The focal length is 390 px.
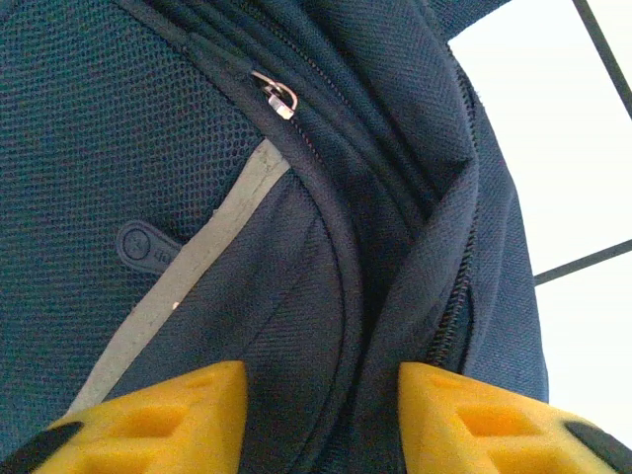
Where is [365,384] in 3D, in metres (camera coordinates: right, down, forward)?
(0.014, 0.040, 0.108)

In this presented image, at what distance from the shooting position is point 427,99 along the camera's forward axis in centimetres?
10.5

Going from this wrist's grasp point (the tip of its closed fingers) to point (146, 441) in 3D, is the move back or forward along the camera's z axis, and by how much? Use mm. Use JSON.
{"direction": "back", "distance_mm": 35}

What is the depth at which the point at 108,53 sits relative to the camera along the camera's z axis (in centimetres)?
11.0

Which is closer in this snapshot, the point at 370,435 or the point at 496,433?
the point at 496,433

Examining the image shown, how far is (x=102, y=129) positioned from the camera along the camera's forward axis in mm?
118

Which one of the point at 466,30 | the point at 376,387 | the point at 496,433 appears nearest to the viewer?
the point at 496,433

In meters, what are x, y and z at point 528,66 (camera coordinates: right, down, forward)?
(0.076, -0.061, 0.137)

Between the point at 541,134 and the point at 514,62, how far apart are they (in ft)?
0.090

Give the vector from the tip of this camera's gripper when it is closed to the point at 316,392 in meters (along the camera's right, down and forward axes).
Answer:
(-0.001, 0.010, 0.019)

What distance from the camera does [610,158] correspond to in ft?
0.438

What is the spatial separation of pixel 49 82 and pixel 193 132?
0.150 ft

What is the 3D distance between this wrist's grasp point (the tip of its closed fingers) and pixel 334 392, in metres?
0.020

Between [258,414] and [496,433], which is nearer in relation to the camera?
[496,433]

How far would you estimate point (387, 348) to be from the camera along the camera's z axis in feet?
0.347

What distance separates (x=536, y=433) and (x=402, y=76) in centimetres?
8.7

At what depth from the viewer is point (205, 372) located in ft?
0.271

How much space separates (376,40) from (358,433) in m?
0.107

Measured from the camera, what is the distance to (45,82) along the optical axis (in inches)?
4.47

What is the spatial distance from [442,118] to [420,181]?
0.018 metres

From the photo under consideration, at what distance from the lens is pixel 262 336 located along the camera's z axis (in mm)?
113

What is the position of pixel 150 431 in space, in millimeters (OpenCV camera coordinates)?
(-30, 36, 72)

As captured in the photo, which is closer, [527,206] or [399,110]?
[399,110]

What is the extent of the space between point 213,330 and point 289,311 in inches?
0.89

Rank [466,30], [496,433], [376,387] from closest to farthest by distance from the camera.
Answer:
[496,433], [376,387], [466,30]

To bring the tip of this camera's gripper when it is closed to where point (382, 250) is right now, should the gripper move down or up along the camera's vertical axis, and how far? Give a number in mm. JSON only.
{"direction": "up", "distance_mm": 31}

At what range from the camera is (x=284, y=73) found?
10.8 cm
